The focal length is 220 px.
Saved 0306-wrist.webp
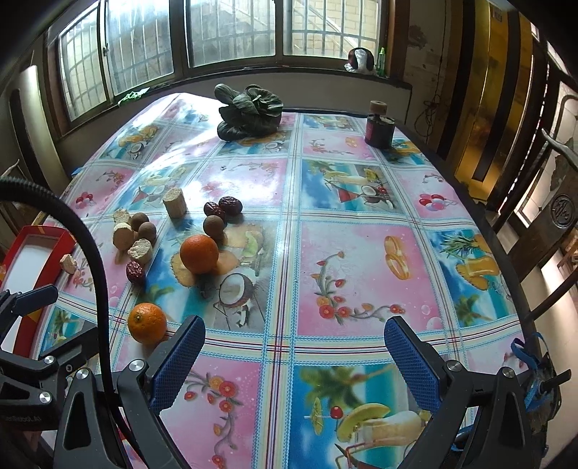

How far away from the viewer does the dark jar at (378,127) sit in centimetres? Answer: around 34.8 cm
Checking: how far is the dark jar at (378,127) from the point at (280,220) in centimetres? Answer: around 29.3 cm
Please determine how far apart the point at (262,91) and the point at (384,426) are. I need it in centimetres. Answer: around 60.2 cm
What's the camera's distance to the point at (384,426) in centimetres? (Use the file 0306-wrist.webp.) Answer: around 11.0 cm
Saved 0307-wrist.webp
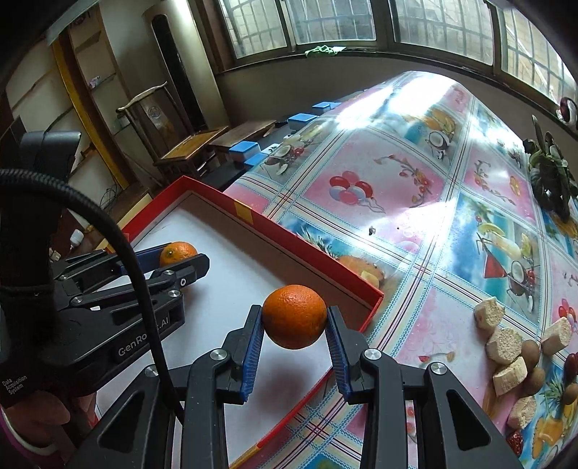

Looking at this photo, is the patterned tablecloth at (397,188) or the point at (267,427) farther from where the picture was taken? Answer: the patterned tablecloth at (397,188)
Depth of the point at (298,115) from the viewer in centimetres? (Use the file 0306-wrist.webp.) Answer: around 50.2 cm
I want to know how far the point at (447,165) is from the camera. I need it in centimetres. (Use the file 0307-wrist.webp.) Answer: around 21.3 cm
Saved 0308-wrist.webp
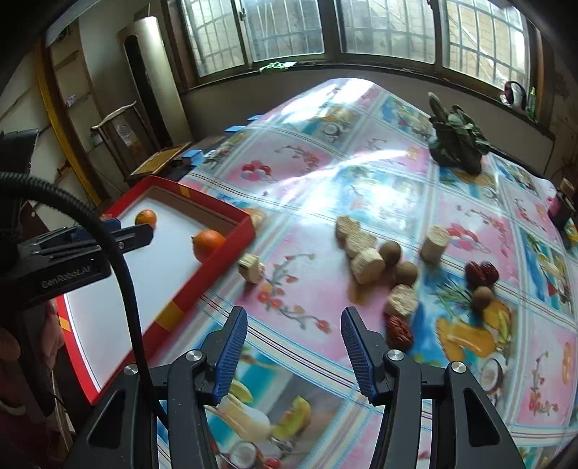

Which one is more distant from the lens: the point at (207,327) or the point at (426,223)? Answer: the point at (426,223)
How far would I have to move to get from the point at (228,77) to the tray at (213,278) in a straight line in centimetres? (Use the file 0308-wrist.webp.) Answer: around 182.0 cm
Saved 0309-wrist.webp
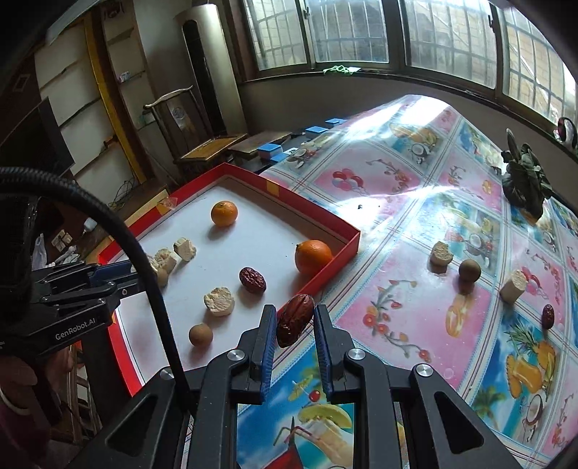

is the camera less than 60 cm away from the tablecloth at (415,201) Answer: yep
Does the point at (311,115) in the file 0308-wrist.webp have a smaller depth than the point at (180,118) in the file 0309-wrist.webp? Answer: yep
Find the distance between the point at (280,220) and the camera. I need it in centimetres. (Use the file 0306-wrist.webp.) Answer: around 23.7 cm
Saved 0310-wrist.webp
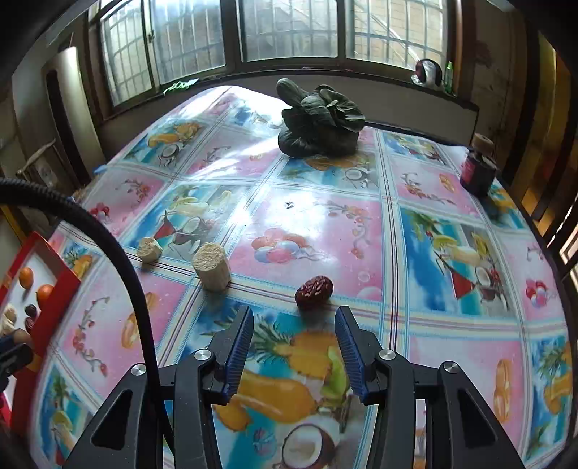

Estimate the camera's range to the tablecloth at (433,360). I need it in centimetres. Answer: around 11.9 cm
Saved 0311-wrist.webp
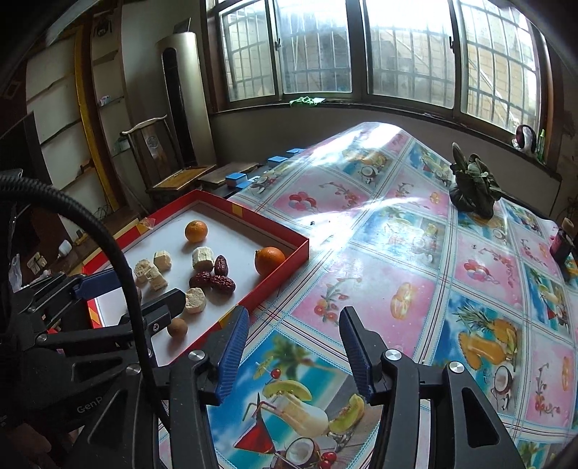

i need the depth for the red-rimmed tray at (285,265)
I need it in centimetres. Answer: around 23.6 cm
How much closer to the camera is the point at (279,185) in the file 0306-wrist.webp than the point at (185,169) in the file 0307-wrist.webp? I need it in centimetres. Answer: 91.0 cm
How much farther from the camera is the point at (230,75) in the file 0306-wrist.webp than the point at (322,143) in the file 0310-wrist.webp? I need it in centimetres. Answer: 59.7 cm
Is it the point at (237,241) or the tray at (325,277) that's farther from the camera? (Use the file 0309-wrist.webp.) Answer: the point at (237,241)
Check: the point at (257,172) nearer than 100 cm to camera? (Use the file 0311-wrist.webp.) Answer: yep
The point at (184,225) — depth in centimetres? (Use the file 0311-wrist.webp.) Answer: around 34.2 cm
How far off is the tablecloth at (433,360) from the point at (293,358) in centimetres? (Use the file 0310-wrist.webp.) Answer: around 9.9 cm
